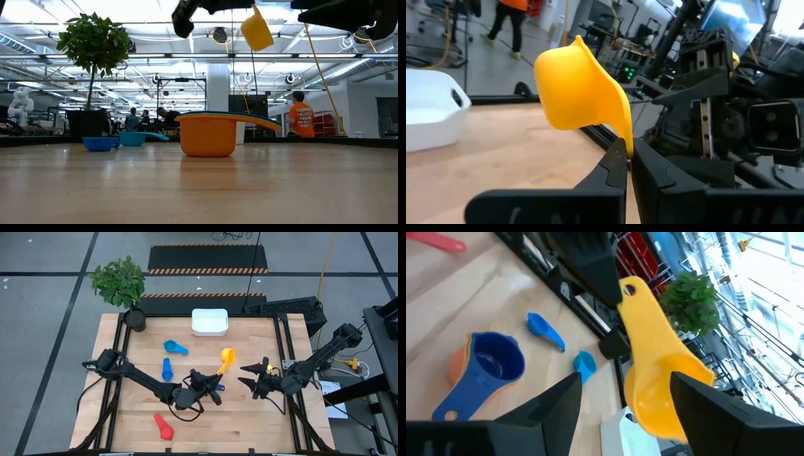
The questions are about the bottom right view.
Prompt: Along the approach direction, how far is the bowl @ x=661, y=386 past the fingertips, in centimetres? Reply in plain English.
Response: The along-axis distance from the fingertips to the bowl @ x=661, y=386 works out to 4.5 centimetres.

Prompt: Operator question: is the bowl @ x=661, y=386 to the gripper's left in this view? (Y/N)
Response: N

